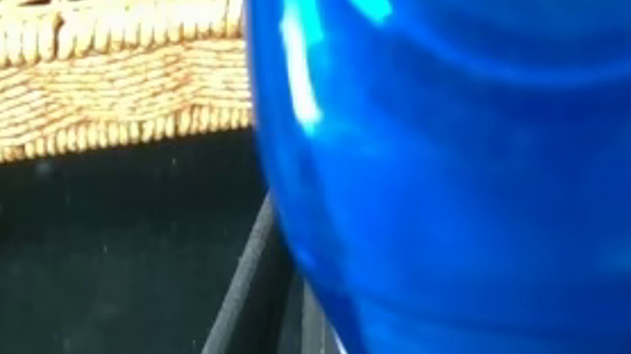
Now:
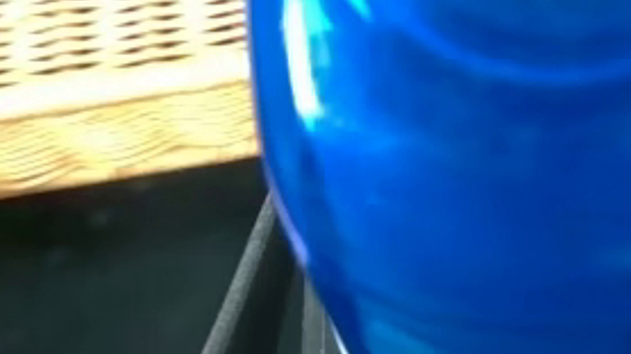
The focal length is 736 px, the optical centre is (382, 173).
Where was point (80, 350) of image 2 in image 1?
out of view
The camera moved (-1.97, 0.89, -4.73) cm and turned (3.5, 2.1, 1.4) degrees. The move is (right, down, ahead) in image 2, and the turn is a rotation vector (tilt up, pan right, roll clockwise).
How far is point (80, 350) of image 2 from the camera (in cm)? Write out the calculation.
Match in image 1: out of view, so can't triangulate
Depth ≈ 22.5 cm
